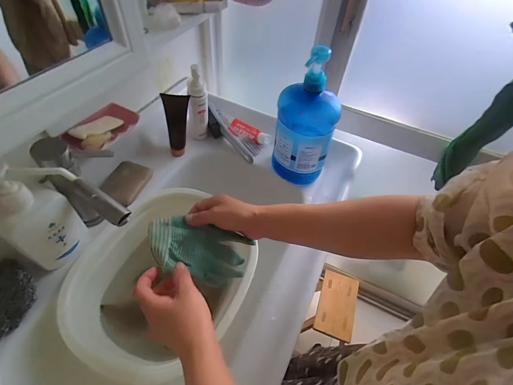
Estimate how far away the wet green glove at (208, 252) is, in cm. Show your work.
Opposite edges: (147, 237), (245, 268)
True span ≈ 15.1 cm
Span in the image = √((245 - 147)² + (268 - 237)²) = 103 px
Focal length ≈ 280 px
Depth = focal length × true span / span in the image = 280 × 15.1 / 103 = 41.0 cm
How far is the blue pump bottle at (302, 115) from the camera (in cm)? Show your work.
Opposite edges: (329, 47), (285, 180)
True span ≈ 25.7 cm
Span in the image = √((329 - 285)² + (180 - 47)²) = 140 px
Depth = focal length × true span / span in the image = 280 × 25.7 / 140 = 51.4 cm
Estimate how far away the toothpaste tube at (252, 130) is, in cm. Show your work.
Opposite edges: (231, 122), (269, 142)
True span ≈ 10.5 cm
Span in the image = √((269 - 231)² + (142 - 122)²) = 43 px
Depth = focal length × true span / span in the image = 280 × 10.5 / 43 = 68.4 cm
